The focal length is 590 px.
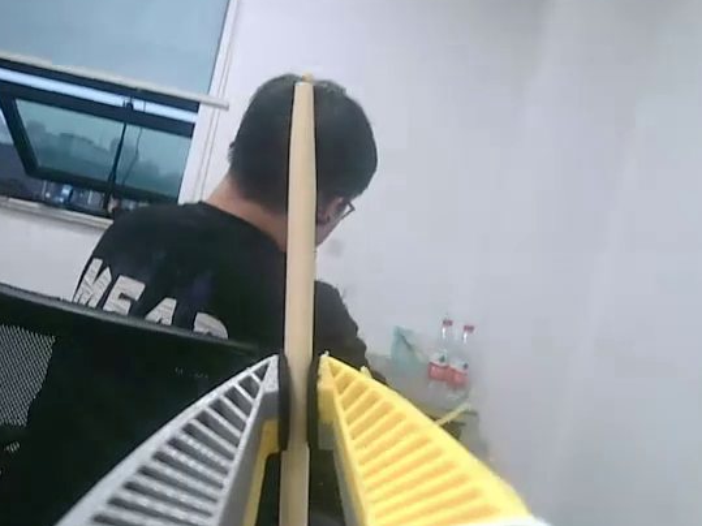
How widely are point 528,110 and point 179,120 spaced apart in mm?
1318

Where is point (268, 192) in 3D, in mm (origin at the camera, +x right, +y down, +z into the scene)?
(-104, -90, 748)

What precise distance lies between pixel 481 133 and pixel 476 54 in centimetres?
29.0

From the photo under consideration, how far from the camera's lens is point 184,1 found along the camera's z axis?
7.377 feet

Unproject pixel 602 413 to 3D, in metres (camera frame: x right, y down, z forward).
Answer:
(0.670, 0.401, 1.585)

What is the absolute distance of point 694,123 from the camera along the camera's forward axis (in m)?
1.496

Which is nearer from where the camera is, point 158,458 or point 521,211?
point 158,458

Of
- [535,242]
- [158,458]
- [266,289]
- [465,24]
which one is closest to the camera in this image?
[158,458]

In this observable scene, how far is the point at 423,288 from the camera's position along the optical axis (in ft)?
6.915

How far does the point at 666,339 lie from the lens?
1.427 meters

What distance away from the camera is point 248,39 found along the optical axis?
217.3 centimetres

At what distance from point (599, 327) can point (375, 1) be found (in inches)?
54.27

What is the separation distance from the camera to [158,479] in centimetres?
9.0

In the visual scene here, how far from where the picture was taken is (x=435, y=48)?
2.146m

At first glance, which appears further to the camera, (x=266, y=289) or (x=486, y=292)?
(x=486, y=292)

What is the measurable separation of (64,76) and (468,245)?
5.341 feet

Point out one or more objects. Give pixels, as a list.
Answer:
- single wooden chopstick (301, 221)

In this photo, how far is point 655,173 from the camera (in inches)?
62.92
